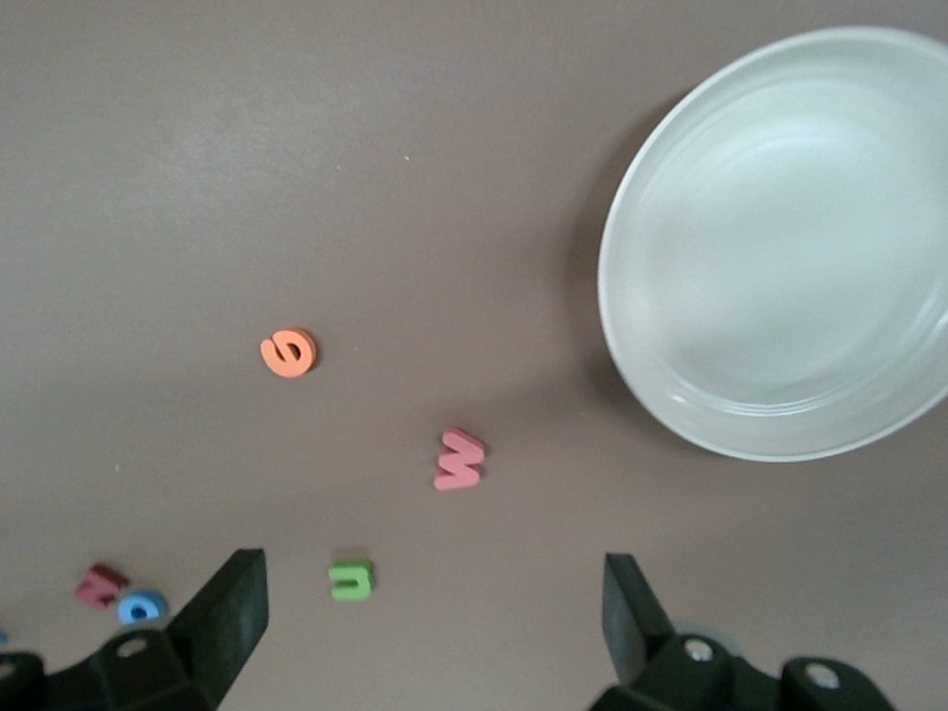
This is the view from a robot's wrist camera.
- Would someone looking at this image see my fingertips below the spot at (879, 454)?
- yes
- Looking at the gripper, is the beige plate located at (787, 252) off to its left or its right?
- right
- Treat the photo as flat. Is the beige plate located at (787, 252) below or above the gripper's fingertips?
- above
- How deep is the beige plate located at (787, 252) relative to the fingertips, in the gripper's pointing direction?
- 13.1 cm
